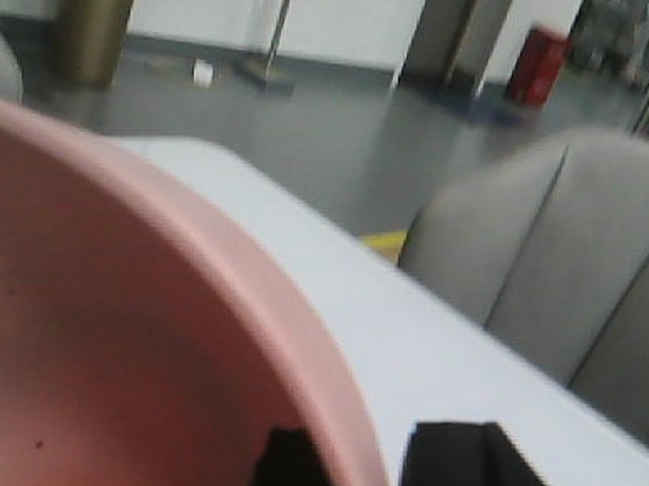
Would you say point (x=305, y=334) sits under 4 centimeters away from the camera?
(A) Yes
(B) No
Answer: (B) No
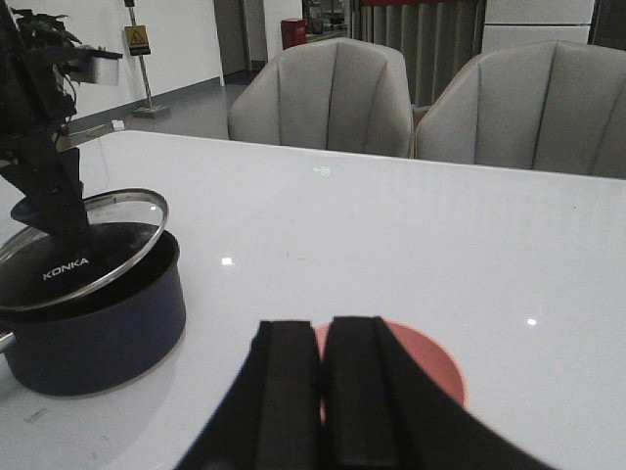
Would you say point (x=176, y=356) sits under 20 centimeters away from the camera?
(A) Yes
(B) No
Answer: (B) No
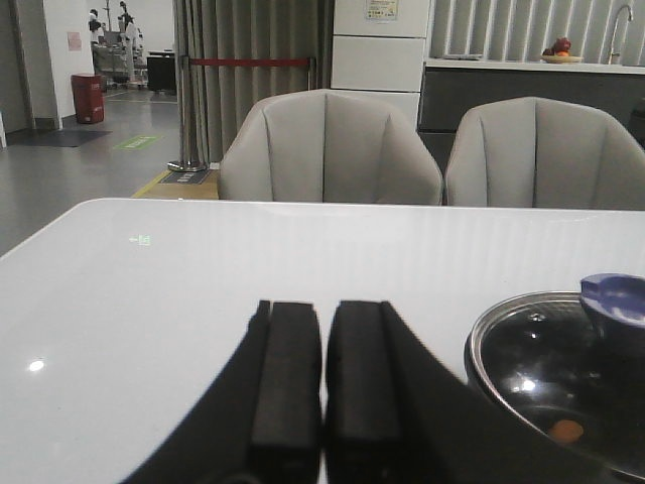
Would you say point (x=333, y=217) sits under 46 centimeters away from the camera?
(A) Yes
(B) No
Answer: (B) No
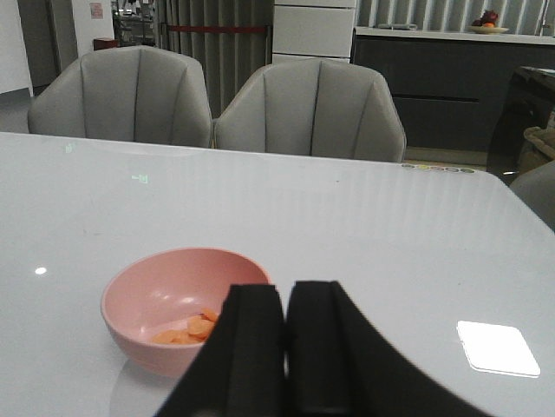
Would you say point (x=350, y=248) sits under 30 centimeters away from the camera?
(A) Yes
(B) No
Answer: (B) No
